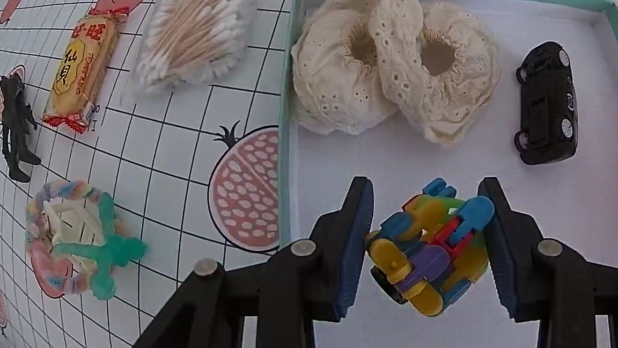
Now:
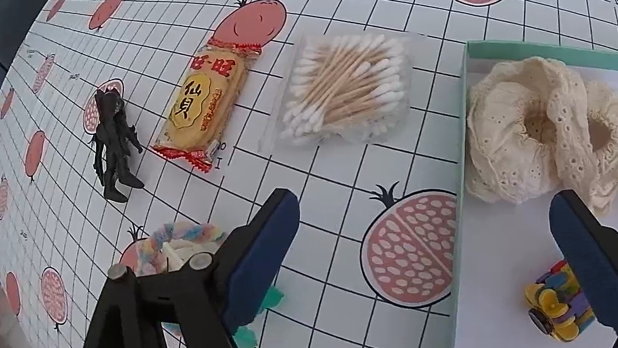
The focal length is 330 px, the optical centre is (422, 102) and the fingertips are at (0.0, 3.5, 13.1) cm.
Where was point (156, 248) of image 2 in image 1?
[39, 209]
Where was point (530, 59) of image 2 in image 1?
out of view
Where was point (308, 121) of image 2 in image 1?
[155, 67]
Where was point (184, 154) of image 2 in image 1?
[64, 120]
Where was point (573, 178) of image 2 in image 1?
[399, 96]
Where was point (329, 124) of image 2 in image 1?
[174, 69]
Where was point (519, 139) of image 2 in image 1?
[342, 62]
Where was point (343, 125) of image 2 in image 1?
[187, 68]
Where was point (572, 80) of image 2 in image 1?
out of view
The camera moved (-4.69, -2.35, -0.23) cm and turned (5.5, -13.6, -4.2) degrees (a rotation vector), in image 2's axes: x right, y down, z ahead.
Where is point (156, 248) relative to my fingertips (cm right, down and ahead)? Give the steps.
Same point in image 1: (39, 209)
Lens distortion: too large to triangulate
Depth by eye ≈ 13.6 cm
Right of the camera ≈ -16.2 cm
Down from the camera ≈ 8.9 cm
Offset = (right, down, depth) − fingertips = (-16.2, 8.9, 13.6) − (0.0, 3.5, 13.1) = (-16.2, 5.4, 0.5) cm
Between the fingers? no
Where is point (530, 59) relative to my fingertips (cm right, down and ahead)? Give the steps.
Same point in image 1: out of view, so can't triangulate
Depth by eye ≈ 16.9 cm
Right of the camera ≈ 5.8 cm
Down from the camera ≈ -2.3 cm
Offset = (right, down, depth) − fingertips = (5.8, -2.3, 16.9) − (0.0, 3.5, 13.1) = (5.8, -5.8, 3.8) cm
Between the fingers? no
